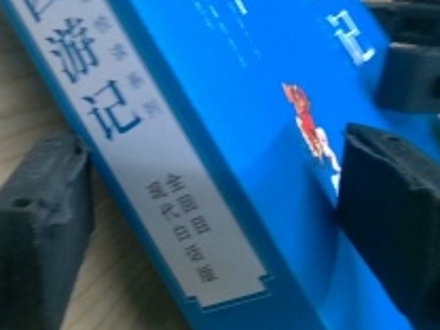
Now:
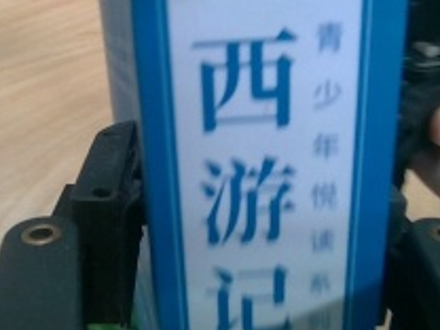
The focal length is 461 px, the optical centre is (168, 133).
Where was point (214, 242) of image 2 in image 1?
moved
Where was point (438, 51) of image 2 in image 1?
out of view
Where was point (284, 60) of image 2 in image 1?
moved
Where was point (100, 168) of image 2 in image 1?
on the gripper
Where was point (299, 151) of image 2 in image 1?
moved
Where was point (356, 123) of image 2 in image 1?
moved
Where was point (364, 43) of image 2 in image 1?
moved
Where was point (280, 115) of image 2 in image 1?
moved
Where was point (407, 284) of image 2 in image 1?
on the gripper
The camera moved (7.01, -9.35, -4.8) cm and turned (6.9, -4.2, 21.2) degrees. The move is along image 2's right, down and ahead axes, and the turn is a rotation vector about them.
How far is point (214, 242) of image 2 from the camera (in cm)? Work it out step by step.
In image 1: it moved, so can't triangulate
Depth by eye ≈ 6.6 cm
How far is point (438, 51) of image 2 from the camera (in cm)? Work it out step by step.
In image 1: out of view, so can't triangulate
Depth by eye ≈ 20.5 cm
